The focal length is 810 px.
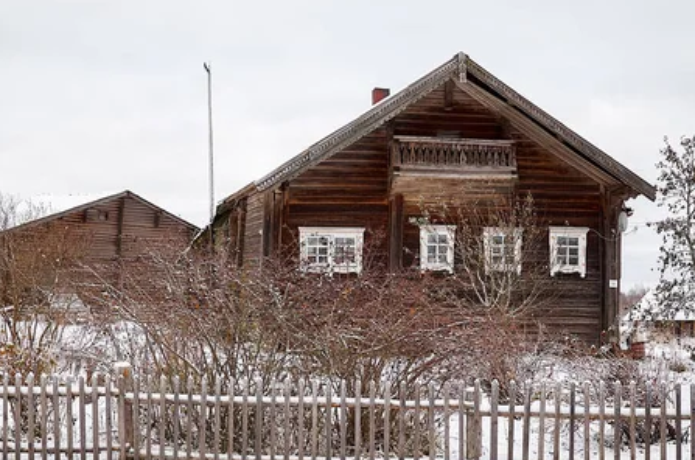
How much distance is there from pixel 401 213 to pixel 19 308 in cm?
990

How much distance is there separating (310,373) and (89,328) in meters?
4.33

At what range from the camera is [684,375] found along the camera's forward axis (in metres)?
16.9

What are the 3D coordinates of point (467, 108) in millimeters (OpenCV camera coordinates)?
(2979, -3043, 20575)

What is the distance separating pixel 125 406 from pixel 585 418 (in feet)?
15.3

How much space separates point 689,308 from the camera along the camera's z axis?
2452 cm

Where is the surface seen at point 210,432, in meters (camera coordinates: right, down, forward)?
(-1.48, 2.20, 8.70)

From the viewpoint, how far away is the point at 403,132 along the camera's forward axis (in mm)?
20184

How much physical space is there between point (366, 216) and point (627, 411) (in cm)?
1216

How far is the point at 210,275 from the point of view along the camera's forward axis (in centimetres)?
958

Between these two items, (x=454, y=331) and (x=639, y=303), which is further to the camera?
(x=639, y=303)

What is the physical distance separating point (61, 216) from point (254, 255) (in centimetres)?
1767

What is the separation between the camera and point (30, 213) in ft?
117

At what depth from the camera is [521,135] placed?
20696mm

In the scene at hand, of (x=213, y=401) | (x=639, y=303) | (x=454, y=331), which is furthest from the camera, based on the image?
(x=639, y=303)

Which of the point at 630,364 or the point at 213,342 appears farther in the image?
the point at 630,364

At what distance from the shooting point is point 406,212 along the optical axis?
65.9 ft

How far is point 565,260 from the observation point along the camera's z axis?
2081 cm

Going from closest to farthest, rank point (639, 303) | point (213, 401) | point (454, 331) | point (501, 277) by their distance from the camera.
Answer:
point (213, 401) → point (454, 331) → point (501, 277) → point (639, 303)

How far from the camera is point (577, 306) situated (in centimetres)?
2078

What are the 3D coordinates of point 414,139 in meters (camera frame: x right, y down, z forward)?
(1.56, -2.13, 19.26)

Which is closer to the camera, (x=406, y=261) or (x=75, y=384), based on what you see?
(x=75, y=384)

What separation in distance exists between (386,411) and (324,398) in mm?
630
